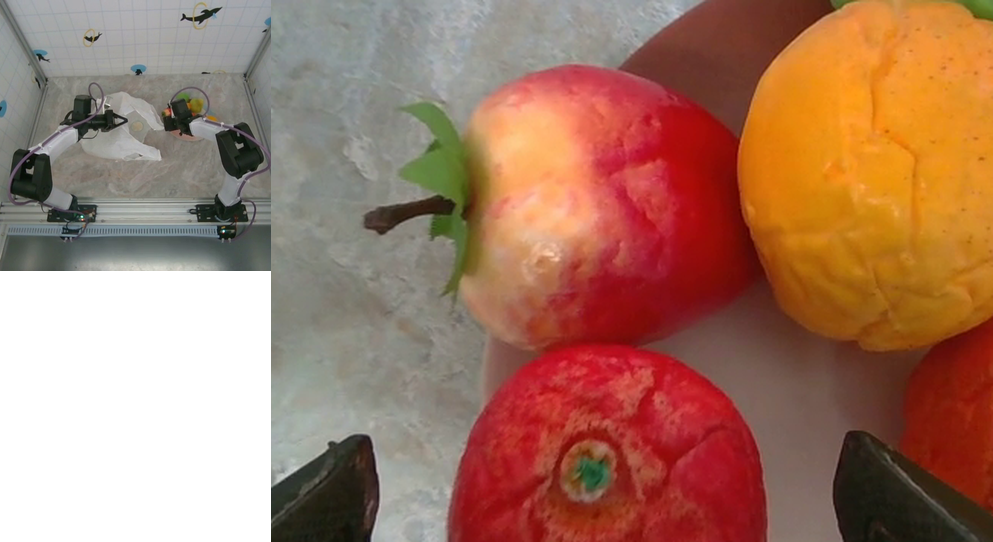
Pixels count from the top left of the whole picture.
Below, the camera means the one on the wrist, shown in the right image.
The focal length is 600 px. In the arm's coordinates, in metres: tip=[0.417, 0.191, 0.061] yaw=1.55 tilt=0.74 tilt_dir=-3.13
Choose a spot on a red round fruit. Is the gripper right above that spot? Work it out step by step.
Red round fruit: at (604, 494)
Going straight down, the gripper lands at: (607, 467)
Offset right in the picture ≈ 0.000 m
Offset up in the picture ≈ -0.003 m
Picture right, in the arm's axes = (cos(yaw), sin(yaw)) = (cos(1.55), sin(1.55)) = (0.021, 1.000)
Picture up, in the arm's axes = (-sin(yaw), cos(yaw)) = (-1.000, 0.021)
Move = offset right * picture right + offset up * picture up = 0.000 * (0.021, 1.000) + (-0.003) * (-1.000, 0.021) = (0.003, 0.000) m
Goal = tip + move = (0.417, 0.191) + (0.003, 0.000) = (0.420, 0.191) m
Length of the move = sqrt(0.003^2 + 0.000^2) = 0.003 m
Lined up (within 0.02 m)? 0.003 < 0.02, so yes
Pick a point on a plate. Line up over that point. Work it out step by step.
Plate: at (711, 34)
Going straight down, the gripper lands at: (607, 467)
Offset right in the picture ≈ 0.029 m
Offset up in the picture ≈ 0.109 m
Picture right, in the arm's axes = (cos(yaw), sin(yaw)) = (cos(1.55), sin(1.55)) = (0.021, 1.000)
Picture up, in the arm's axes = (-sin(yaw), cos(yaw)) = (-1.000, 0.021)
Move = offset right * picture right + offset up * picture up = 0.029 * (0.021, 1.000) + 0.109 * (-1.000, 0.021) = (-0.108, 0.031) m
Goal = tip + move = (0.417, 0.191) + (-0.108, 0.031) = (0.309, 0.222) m
Length of the move = sqrt((-0.108)^2 + 0.031^2) = 0.112 m
Lined up before the move (within 0.02 m)? 0.112 >= 0.02, so no
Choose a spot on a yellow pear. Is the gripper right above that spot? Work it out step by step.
Yellow pear: at (895, 173)
Going straight down, the gripper lands at: (607, 467)
Offset right in the picture ≈ 0.046 m
Offset up in the picture ≈ 0.044 m
Picture right, in the arm's axes = (cos(yaw), sin(yaw)) = (cos(1.55), sin(1.55)) = (0.021, 1.000)
Picture up, in the arm's axes = (-sin(yaw), cos(yaw)) = (-1.000, 0.021)
Move = offset right * picture right + offset up * picture up = 0.046 * (0.021, 1.000) + 0.044 * (-1.000, 0.021) = (-0.043, 0.047) m
Goal = tip + move = (0.417, 0.191) + (-0.043, 0.047) = (0.374, 0.238) m
Length of the move = sqrt((-0.043)^2 + 0.047^2) = 0.064 m
Lined up (within 0.02 m)? 0.064 >= 0.02, so no
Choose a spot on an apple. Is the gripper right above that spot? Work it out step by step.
Apple: at (590, 201)
Going straight down, the gripper lands at: (607, 467)
Offset right in the picture ≈ -0.002 m
Offset up in the picture ≈ 0.043 m
Picture right, in the arm's axes = (cos(yaw), sin(yaw)) = (cos(1.55), sin(1.55)) = (0.021, 1.000)
Picture up, in the arm's axes = (-sin(yaw), cos(yaw)) = (-1.000, 0.021)
Move = offset right * picture right + offset up * picture up = -0.002 * (0.021, 1.000) + 0.043 * (-1.000, 0.021) = (-0.043, -0.001) m
Goal = tip + move = (0.417, 0.191) + (-0.043, -0.001) = (0.374, 0.190) m
Length of the move = sqrt((-0.043)^2 + (-0.001)^2) = 0.043 m
Lined up (within 0.02 m)? 0.043 >= 0.02, so no
